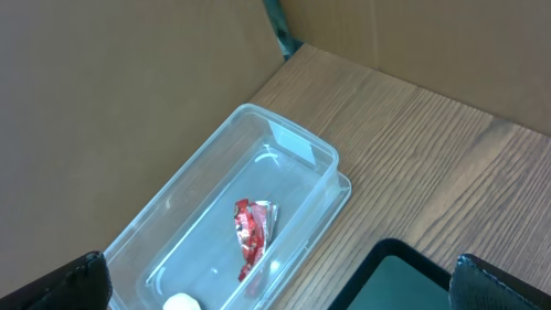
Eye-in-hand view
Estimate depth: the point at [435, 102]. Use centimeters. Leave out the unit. 56.8
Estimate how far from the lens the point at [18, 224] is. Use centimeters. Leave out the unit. 47.8
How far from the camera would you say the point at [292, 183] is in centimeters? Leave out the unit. 56.4
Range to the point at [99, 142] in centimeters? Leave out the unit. 51.1
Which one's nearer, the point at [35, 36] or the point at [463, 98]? point at [35, 36]
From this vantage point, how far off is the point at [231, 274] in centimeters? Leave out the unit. 51.8
